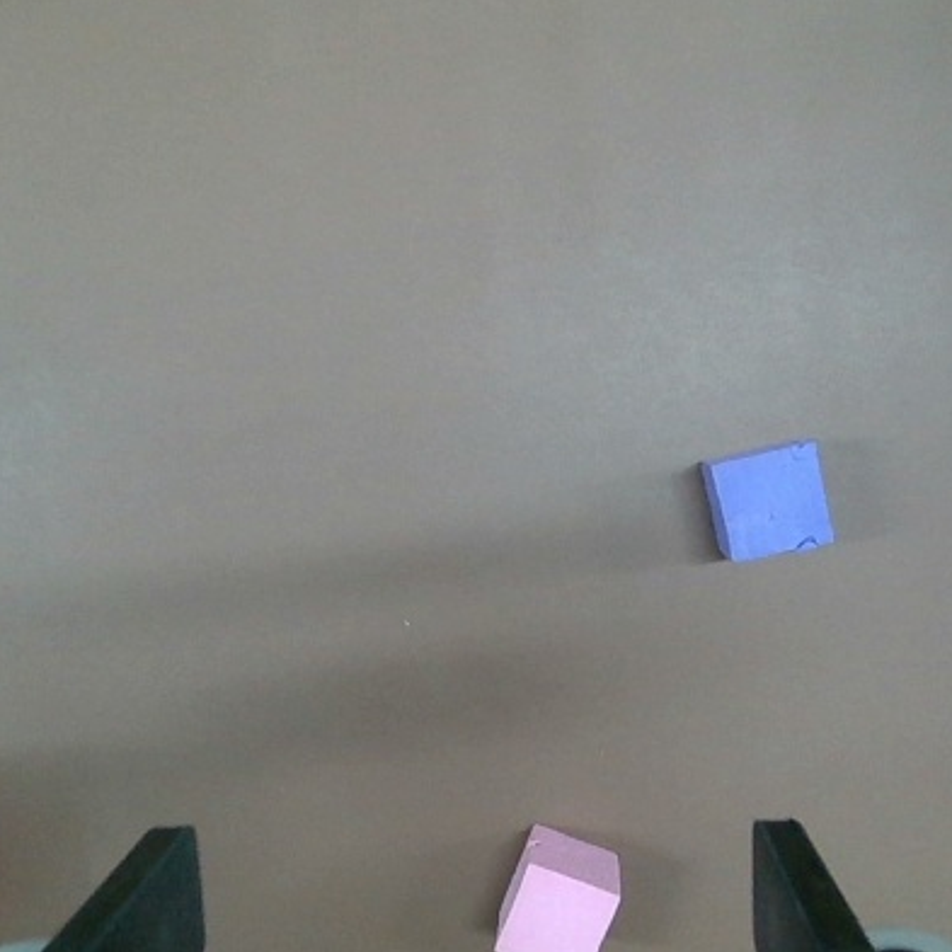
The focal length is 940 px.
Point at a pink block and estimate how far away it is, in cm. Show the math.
Pixel: (565, 895)
Opposite edges: (512, 887), (609, 923)
Apparent size = √((609 − 512)² + (923 − 887)²) = 103 px
Actual size ≈ 6.2 cm
Distance from the camera = focal length × actual size ÷ apparent size = 940 × 6.2 ÷ 103 = 56.6 cm
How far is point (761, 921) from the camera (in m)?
0.145
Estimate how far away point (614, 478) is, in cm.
60.2
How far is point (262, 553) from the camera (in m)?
0.617
